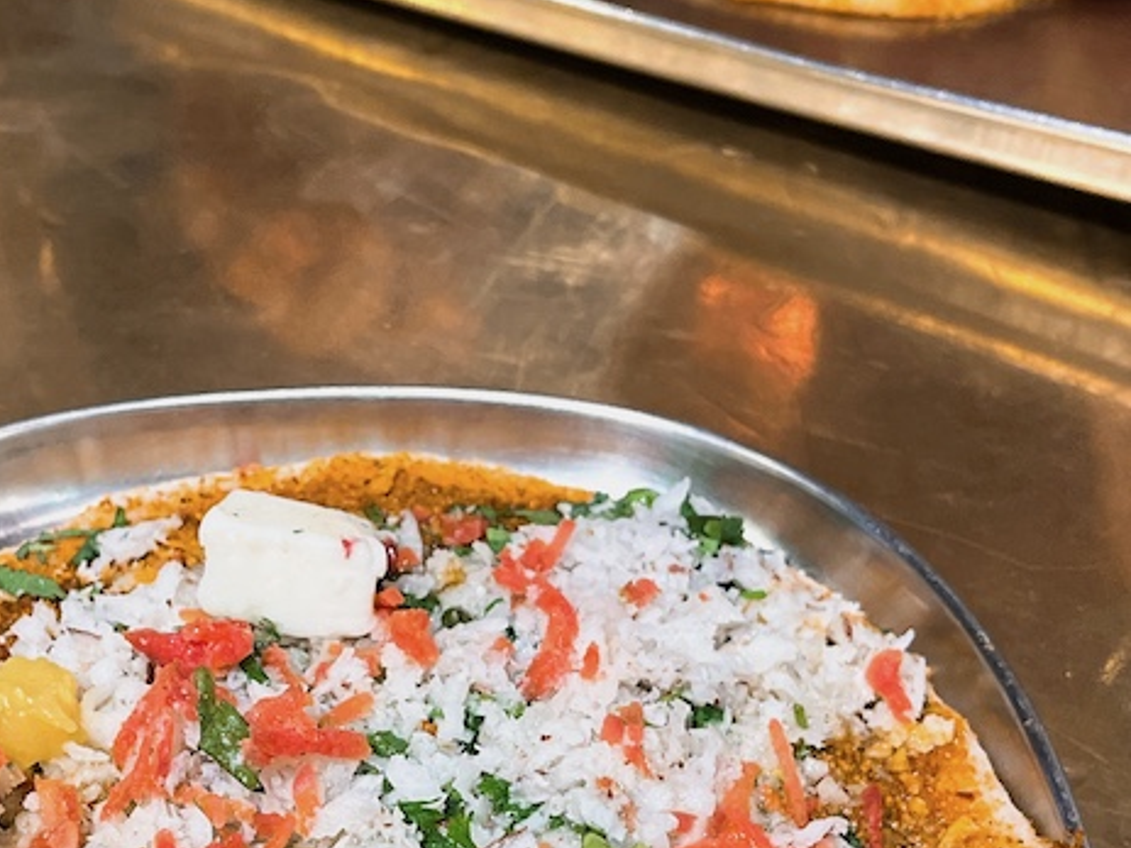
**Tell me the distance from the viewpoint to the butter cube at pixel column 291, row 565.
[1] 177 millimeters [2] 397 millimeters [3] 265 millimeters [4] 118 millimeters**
2

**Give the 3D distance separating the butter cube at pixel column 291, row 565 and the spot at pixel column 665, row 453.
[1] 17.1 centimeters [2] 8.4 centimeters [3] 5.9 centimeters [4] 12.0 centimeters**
2

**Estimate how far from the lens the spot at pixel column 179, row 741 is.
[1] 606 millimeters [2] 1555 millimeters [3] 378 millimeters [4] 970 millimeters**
3

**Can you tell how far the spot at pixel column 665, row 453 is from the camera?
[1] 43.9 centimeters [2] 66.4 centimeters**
1

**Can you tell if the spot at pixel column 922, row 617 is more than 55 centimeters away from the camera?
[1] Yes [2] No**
2

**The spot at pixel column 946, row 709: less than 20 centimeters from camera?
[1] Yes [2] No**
2

